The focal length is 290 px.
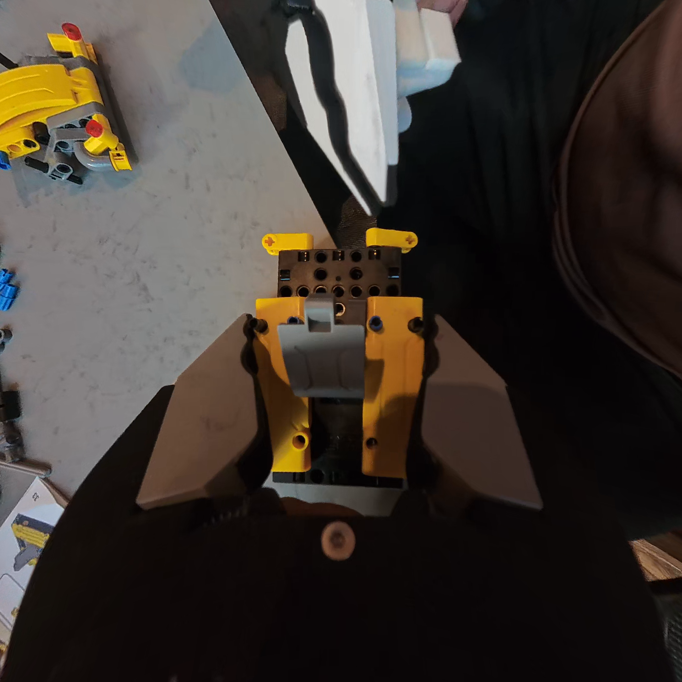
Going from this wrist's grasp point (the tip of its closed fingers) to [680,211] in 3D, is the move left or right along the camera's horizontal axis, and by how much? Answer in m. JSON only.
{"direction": "right", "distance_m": 0.204}

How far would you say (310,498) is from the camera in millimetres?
147

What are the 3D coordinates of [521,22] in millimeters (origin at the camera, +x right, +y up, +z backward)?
(149, 263, -236)

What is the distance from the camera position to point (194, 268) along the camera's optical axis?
163mm

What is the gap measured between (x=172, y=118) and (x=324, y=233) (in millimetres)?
118

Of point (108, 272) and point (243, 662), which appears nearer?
point (243, 662)

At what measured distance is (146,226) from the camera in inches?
6.61

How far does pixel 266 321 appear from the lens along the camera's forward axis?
0.12 metres

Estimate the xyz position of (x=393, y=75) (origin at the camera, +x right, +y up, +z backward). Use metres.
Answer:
(0.020, 0.101, -0.109)

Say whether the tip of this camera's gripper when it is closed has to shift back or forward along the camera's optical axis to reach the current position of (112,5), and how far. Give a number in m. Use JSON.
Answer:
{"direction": "forward", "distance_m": 0.028}

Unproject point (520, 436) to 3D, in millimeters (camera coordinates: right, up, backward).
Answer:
(45, -24, -73)

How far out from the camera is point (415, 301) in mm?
117

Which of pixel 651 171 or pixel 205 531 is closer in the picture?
pixel 205 531

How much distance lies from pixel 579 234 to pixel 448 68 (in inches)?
7.12

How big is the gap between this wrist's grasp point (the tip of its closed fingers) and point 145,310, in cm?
11.3

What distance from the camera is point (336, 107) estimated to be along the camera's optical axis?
0.13 m

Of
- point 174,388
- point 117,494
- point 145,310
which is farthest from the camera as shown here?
point 145,310

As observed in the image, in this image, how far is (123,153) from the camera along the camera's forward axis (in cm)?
16.2

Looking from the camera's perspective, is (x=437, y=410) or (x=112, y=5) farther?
(x=112, y=5)

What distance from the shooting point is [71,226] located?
0.17 meters

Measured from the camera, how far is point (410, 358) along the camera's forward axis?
11.6 cm

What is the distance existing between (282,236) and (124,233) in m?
0.11

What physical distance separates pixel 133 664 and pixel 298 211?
0.550 ft

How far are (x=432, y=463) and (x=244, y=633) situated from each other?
4.6cm

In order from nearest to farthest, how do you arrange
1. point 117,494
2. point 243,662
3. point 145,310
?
point 243,662
point 117,494
point 145,310

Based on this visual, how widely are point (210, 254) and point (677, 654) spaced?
1.066 feet

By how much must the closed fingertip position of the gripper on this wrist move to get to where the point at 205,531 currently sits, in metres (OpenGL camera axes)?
(-0.024, -0.049, 0.101)
